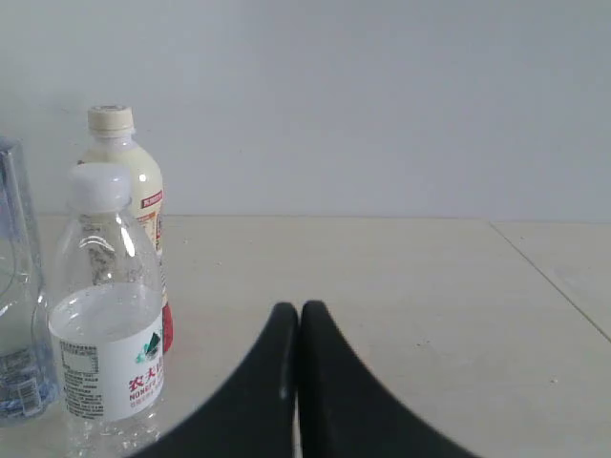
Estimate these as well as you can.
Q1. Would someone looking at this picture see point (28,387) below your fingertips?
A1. yes

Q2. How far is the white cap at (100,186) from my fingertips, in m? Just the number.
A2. 0.172

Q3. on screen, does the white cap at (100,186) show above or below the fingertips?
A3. above

